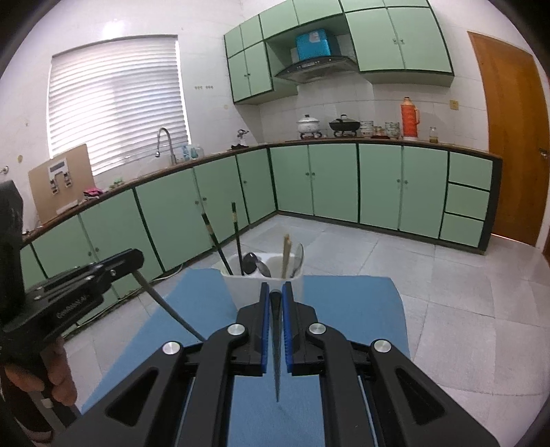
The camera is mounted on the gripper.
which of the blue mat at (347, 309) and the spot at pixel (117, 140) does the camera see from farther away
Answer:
the spot at pixel (117, 140)
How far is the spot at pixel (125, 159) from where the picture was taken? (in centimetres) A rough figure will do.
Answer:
148 cm
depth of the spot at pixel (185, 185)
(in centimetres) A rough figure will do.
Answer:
148 cm
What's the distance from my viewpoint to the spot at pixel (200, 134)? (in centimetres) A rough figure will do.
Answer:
204 cm
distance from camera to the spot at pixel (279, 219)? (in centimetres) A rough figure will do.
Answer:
229 cm
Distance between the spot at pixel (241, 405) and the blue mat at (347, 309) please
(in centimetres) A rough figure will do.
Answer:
29 cm
